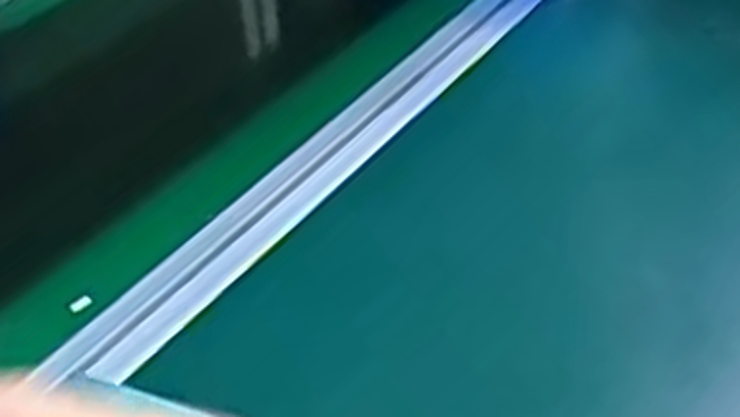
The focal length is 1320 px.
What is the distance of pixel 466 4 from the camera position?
0.90m

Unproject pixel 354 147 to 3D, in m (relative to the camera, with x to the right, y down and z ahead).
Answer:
(-0.009, -0.035, 0.771)

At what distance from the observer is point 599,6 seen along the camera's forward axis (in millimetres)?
908

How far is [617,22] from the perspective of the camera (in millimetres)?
903

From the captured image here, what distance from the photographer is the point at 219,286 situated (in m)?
0.66

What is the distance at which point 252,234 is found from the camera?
0.71 meters

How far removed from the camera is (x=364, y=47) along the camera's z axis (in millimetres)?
928

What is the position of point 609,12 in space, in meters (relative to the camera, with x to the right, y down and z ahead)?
(0.167, -0.136, 0.912)

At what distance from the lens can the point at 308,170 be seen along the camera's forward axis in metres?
0.76

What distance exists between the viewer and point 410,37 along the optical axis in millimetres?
915

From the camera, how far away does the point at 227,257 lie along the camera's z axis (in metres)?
0.69
